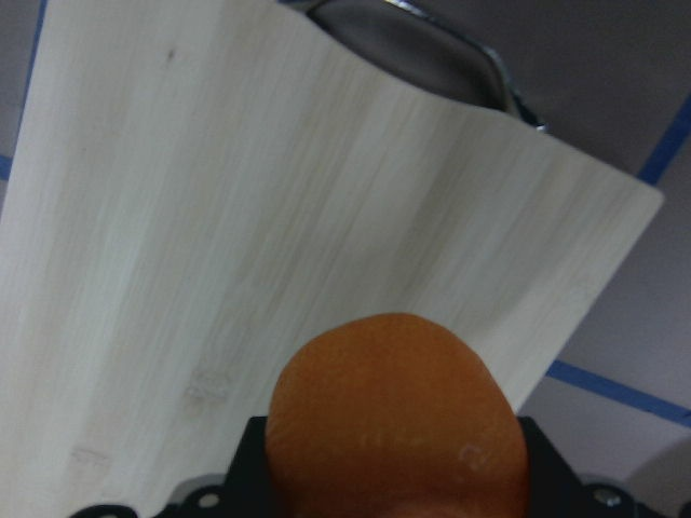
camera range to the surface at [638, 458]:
27 cm
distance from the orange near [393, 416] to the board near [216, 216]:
11 cm
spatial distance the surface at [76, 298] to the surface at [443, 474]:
17 cm
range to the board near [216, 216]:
20 cm
